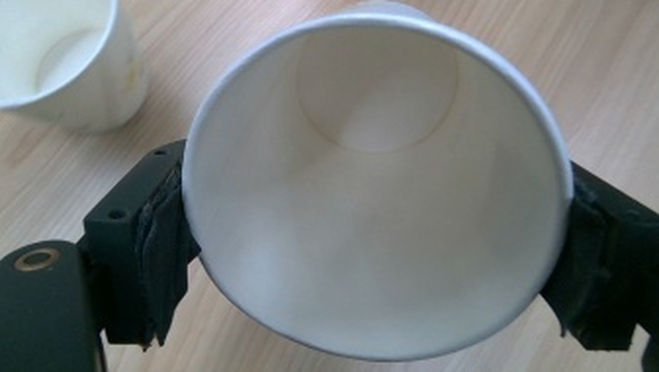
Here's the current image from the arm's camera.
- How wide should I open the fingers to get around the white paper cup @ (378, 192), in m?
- approx. 0.071 metres
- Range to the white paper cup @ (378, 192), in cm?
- approx. 13.9 centimetres
